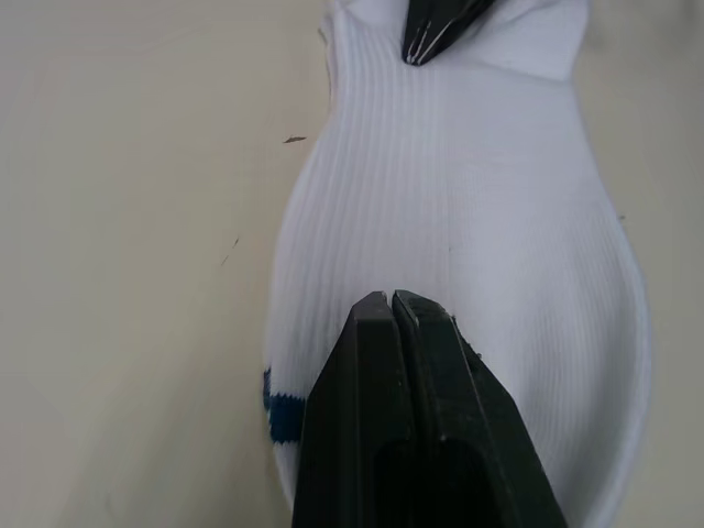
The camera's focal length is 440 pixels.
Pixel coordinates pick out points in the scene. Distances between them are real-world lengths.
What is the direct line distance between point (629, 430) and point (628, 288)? 0.035 m
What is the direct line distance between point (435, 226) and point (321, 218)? 0.030 m
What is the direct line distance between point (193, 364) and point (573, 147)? 0.129 m
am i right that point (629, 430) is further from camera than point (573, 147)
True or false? false
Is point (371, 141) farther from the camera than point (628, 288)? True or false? true
